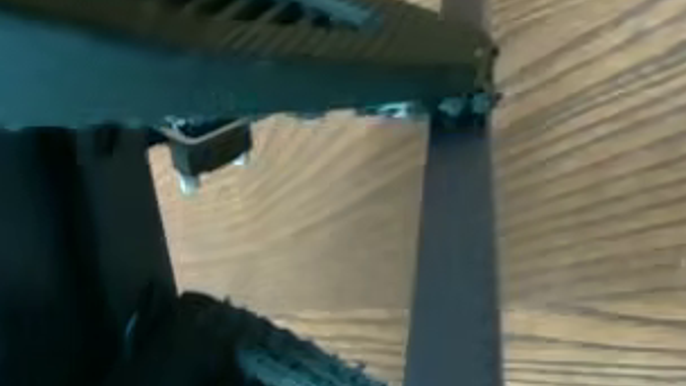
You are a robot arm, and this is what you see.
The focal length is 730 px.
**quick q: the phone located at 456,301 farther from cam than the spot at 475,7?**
no

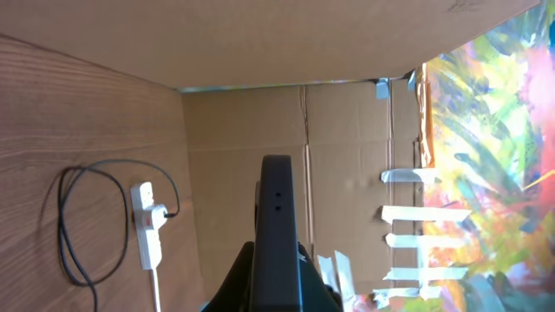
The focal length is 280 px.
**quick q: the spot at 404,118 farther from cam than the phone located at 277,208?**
yes

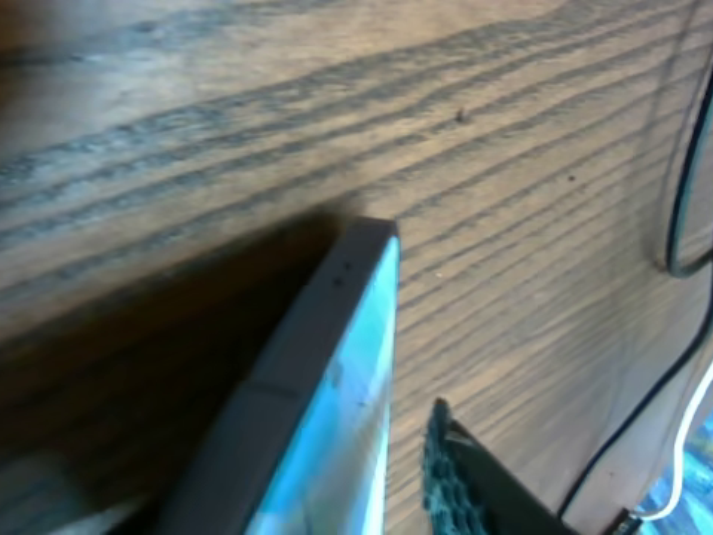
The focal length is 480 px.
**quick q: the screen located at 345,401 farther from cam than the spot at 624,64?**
no

